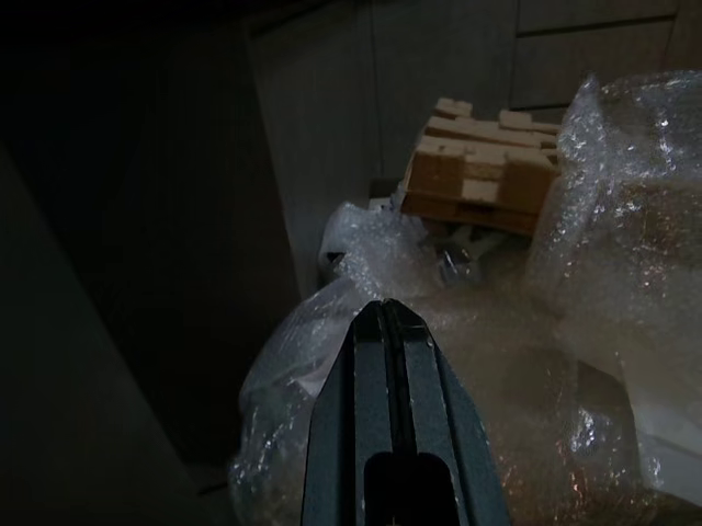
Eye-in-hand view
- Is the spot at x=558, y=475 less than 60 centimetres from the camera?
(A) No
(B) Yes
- (B) Yes
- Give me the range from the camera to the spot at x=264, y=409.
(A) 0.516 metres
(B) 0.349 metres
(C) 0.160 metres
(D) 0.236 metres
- (A) 0.516 metres
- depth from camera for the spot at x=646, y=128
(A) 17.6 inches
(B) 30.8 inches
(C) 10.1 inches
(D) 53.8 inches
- (A) 17.6 inches
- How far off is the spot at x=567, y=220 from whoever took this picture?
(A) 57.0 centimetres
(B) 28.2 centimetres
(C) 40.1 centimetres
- (C) 40.1 centimetres
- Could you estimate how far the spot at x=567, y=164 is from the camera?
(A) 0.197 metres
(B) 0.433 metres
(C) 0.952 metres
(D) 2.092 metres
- (B) 0.433 metres
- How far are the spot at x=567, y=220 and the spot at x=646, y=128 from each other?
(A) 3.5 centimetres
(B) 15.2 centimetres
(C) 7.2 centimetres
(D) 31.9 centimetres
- (B) 15.2 centimetres
